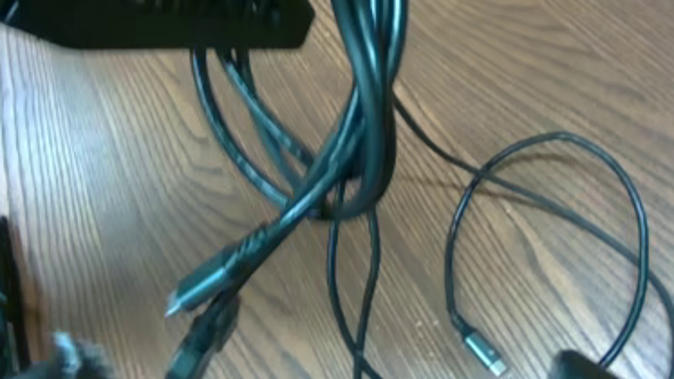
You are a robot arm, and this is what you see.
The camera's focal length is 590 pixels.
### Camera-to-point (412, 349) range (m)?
0.372m

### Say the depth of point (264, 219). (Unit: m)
0.453m

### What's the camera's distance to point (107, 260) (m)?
0.485m

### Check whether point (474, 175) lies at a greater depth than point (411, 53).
No

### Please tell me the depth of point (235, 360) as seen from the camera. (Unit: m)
0.408m

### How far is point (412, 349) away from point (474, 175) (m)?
0.126m

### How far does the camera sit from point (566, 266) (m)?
0.365m

